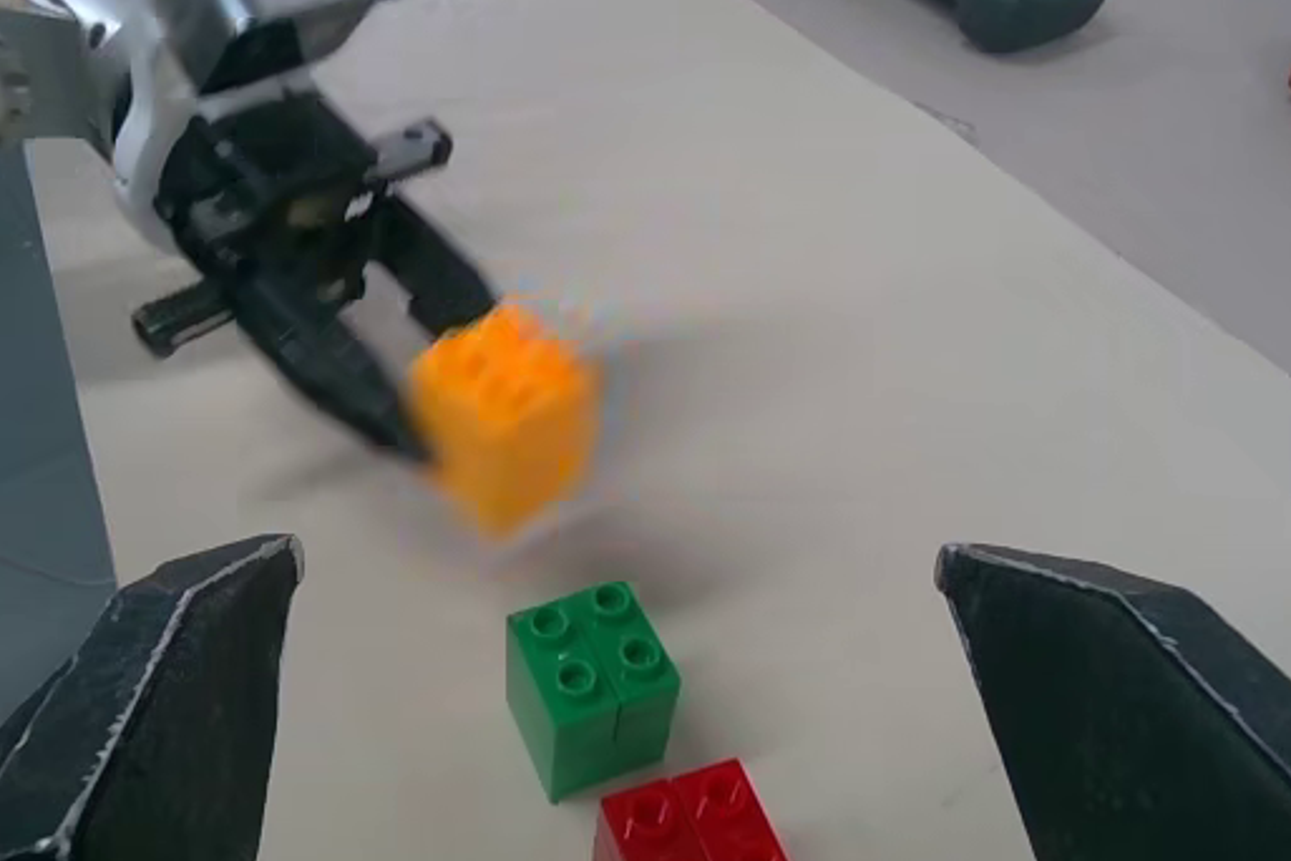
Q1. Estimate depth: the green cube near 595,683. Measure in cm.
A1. 21.5 centimetres

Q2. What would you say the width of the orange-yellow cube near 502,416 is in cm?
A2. 4.8 centimetres

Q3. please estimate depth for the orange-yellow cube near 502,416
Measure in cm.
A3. 22.3 centimetres

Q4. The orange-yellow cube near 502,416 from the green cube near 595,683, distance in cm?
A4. 6.2 centimetres

